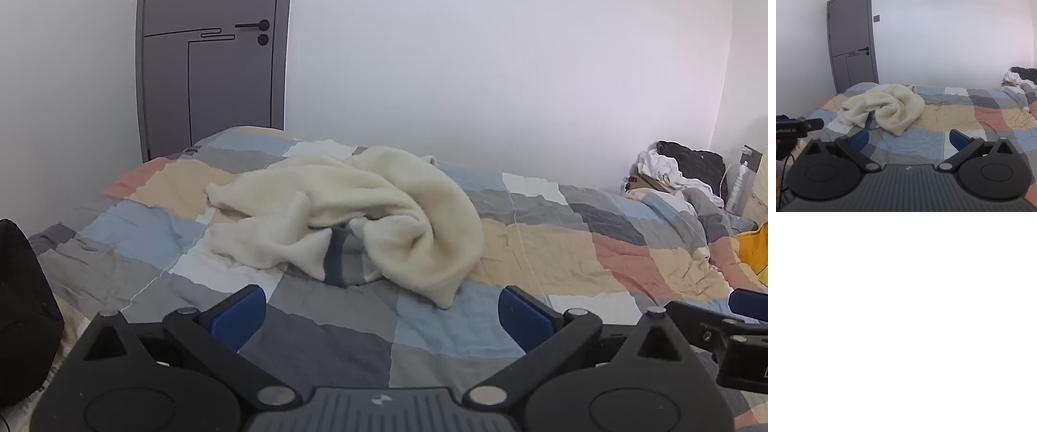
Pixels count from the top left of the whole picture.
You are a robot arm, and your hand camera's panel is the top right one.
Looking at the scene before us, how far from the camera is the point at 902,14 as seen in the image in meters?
1.166

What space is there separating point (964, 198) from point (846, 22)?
1.983 meters

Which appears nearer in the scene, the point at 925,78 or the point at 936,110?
the point at 936,110

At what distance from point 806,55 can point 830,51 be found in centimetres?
44.1

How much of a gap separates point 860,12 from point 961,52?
1387 mm

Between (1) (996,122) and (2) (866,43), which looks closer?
(1) (996,122)

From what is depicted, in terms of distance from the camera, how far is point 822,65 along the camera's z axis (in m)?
1.545

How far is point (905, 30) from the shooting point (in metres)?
1.257

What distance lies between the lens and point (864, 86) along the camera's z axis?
1.173m

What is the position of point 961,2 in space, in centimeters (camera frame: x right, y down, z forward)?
(61.1, -113.7, 93.8)

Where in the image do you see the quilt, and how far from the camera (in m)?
[966,114], 0.596 m

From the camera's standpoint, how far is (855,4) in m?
1.187

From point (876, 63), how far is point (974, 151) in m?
1.630

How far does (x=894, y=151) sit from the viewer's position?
43.5 centimetres

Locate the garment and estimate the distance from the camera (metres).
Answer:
(887, 106), 0.589 metres

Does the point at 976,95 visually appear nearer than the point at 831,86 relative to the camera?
Yes

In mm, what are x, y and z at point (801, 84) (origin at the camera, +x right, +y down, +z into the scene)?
(-1436, -267, 1254)

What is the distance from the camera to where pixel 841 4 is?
1.200 m

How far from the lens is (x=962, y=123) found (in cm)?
53.4
